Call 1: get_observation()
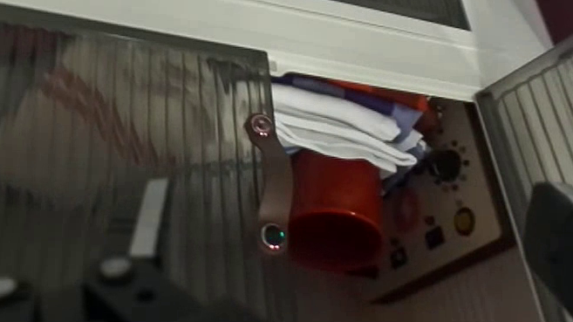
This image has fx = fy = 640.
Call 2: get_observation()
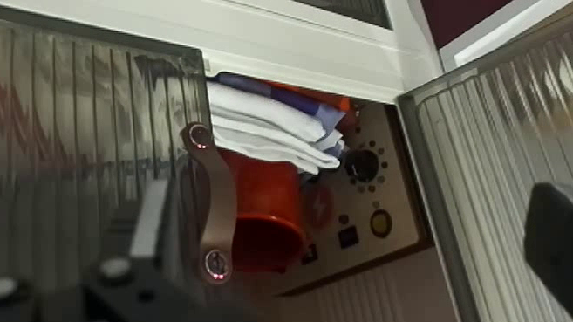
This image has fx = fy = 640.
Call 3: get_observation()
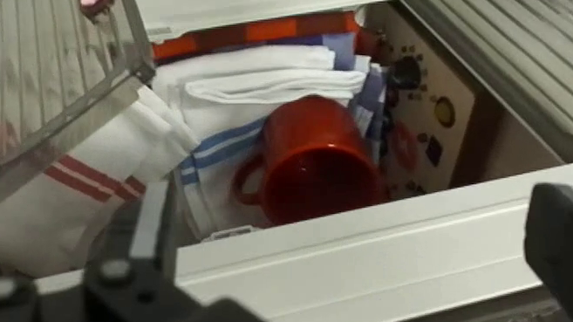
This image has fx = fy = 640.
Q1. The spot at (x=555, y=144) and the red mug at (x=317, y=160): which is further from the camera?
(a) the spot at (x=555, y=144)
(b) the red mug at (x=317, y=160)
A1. b

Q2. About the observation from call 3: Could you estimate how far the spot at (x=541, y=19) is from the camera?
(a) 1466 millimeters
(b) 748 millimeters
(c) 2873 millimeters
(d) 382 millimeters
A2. d

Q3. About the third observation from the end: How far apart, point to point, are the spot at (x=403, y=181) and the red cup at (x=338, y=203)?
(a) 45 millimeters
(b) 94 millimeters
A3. b

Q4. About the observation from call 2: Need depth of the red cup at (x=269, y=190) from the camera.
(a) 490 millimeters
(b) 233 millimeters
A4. a

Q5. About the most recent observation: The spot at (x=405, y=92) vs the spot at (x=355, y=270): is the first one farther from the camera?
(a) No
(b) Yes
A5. b

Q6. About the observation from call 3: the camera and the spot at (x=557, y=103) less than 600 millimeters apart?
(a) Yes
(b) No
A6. a

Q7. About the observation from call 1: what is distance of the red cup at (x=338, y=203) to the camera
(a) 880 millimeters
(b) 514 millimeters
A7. b

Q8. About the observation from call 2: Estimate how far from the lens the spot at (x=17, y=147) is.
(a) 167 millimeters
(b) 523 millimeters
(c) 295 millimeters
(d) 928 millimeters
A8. c

